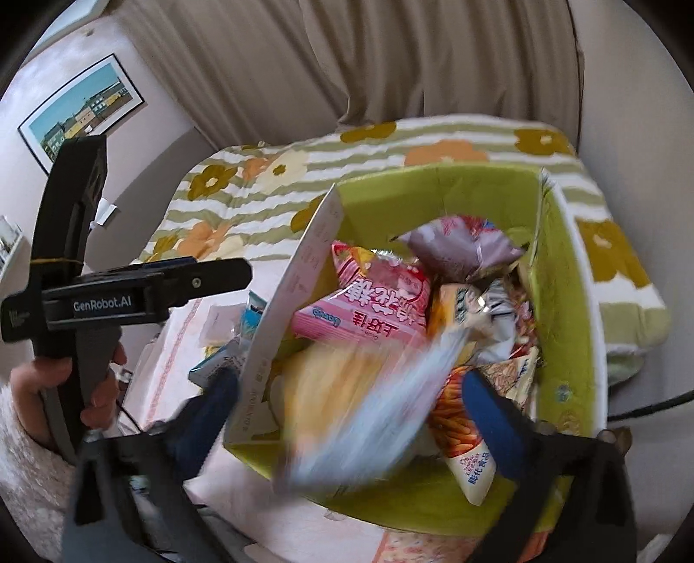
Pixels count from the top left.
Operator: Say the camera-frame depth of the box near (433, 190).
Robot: 27.1 cm
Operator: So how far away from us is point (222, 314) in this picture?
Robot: 38.4 cm
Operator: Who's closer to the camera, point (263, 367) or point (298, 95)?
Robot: point (263, 367)
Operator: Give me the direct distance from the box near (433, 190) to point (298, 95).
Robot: 132.2 cm
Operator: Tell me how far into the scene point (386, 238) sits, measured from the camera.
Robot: 32.3 cm
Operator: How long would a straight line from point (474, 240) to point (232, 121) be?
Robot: 172.7 cm
